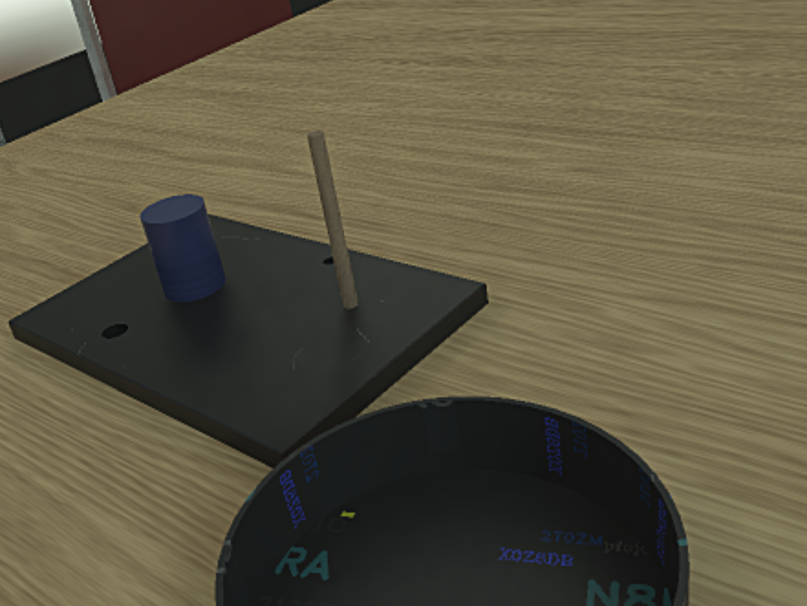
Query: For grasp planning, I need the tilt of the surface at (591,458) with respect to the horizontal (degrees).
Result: around 88 deg
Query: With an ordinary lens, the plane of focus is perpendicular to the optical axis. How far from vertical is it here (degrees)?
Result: around 31 deg
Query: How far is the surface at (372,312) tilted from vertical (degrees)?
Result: around 90 deg
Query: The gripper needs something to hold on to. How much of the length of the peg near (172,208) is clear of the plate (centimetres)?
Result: around 3 cm
